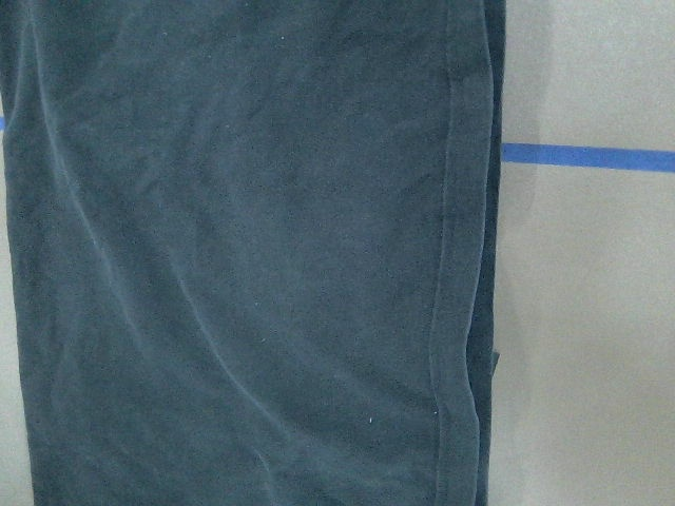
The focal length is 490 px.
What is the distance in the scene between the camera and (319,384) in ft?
0.98

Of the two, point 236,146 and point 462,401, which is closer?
point 462,401

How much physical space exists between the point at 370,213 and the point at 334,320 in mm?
68

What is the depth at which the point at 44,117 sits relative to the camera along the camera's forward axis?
1.097 feet

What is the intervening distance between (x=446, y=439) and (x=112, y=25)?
32.5 cm

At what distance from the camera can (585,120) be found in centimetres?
24.2

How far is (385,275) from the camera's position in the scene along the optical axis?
0.911 feet

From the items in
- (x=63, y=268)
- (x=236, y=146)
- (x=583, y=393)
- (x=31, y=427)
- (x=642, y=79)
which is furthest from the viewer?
(x=31, y=427)

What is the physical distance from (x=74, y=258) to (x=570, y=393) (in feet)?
1.10

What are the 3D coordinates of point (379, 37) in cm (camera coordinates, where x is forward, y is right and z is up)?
(26.1, 2.2, 11.4)

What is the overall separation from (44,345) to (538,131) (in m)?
0.38

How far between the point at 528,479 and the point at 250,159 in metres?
0.25

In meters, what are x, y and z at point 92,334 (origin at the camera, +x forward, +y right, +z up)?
(0.358, -0.181, -0.061)

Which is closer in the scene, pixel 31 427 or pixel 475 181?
pixel 475 181

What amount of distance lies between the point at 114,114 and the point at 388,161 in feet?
0.60

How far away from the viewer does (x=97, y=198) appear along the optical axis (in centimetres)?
32.9

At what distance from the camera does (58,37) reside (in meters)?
0.32

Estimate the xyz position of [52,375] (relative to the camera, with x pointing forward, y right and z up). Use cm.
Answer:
(37.7, -22.2, -9.6)

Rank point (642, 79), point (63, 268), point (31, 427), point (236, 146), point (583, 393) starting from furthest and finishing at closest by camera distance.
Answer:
point (31, 427) > point (63, 268) > point (236, 146) > point (583, 393) > point (642, 79)

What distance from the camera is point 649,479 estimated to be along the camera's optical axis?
25.4 cm

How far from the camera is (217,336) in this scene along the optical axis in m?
0.32

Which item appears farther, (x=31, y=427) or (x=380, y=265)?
(x=31, y=427)

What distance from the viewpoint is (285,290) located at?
0.30 m
